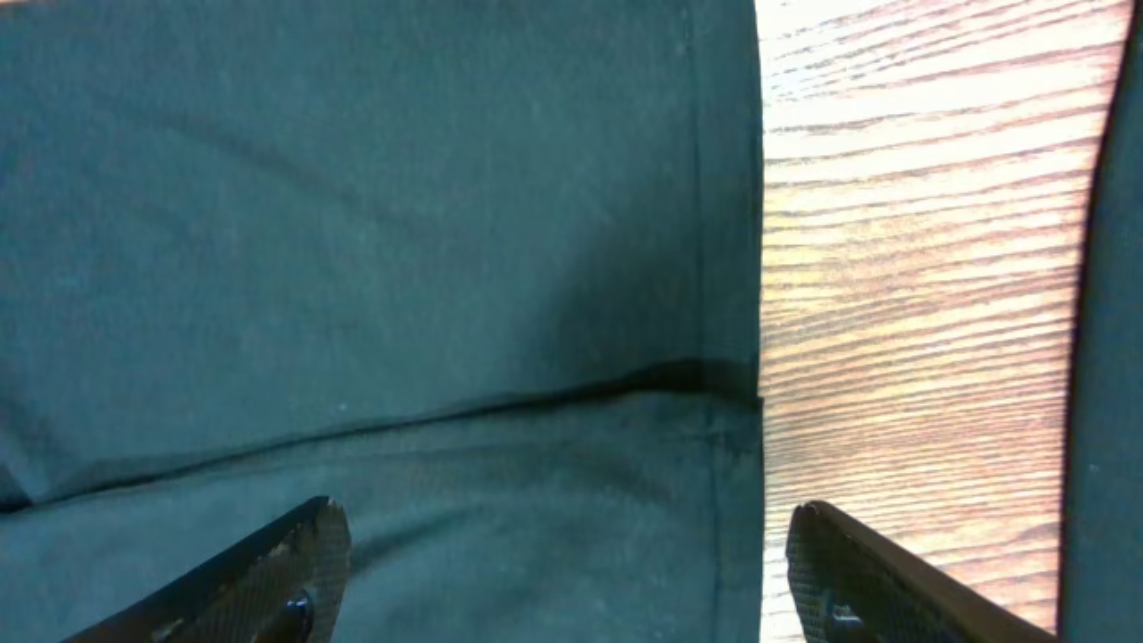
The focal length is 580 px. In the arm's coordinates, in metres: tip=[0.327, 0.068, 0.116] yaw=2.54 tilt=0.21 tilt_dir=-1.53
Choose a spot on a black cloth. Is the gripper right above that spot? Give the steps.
Black cloth: pixel (379, 215)
Where the gripper would land: (610, 326)
Error right in the picture ≈ -0.088 m
Error up in the picture ≈ 0.039 m
Picture right, in the arm's axes = (cos(yaw), sin(yaw)) = (cos(2.54), sin(2.54)) = (-0.824, 0.566)
Picture up, in the arm's axes = (-sin(yaw), cos(yaw)) = (-0.566, -0.824)
Move = error right · picture right + error up · picture up = -0.088 · (-0.824, 0.566) + 0.039 · (-0.566, -0.824) = (0.050, -0.082) m
Target = tip + move = (0.327, 0.068) + (0.050, -0.082) = (0.377, -0.014) m
Length of the move = √(0.050² + (-0.082)²) = 0.096 m
Lined up (within 0.02 m)? 0.096 ≥ 0.02, so no
